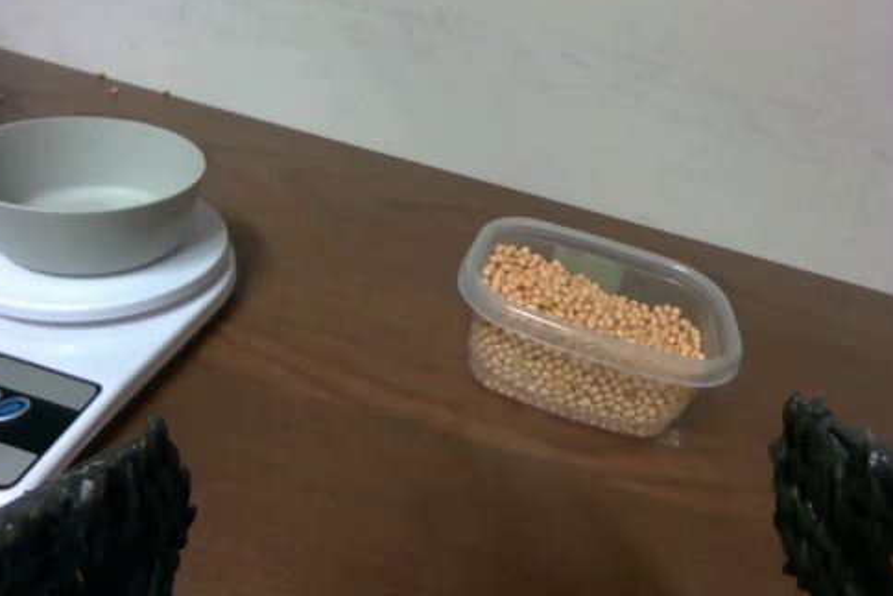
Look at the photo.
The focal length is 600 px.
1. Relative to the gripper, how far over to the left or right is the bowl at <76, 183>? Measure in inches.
9.5 in left
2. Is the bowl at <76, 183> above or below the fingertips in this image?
above
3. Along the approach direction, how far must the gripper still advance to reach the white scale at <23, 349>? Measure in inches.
6.5 in
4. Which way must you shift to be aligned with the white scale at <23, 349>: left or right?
left
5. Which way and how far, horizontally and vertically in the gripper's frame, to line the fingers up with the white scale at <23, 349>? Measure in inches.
8.3 in left / 3.3 in down
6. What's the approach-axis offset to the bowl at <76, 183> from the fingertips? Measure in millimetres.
277 mm
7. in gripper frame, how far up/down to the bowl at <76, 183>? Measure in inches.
1.4 in down
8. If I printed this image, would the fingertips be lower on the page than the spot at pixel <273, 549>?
no
